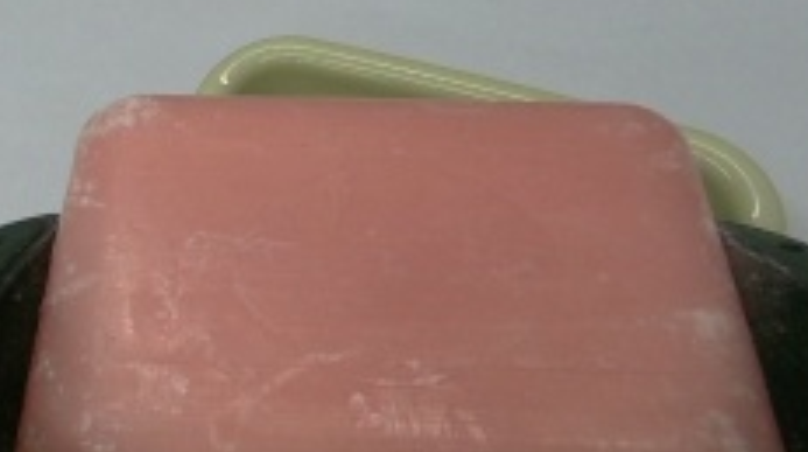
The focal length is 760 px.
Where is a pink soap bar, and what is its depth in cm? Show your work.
Position in the image: (393, 345)
Opposite edges: (42, 323), (745, 335)
Span in the image = sqrt((745 - 42)**2 + (335 - 323)**2) = 703 px
Physical span ~ 7.2 cm
Depth = focal length * physical span / span in the image = 760 * 7.2 / 703 = 7.8 cm
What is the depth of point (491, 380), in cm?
7.4
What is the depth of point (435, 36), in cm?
21.0
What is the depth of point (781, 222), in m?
0.137
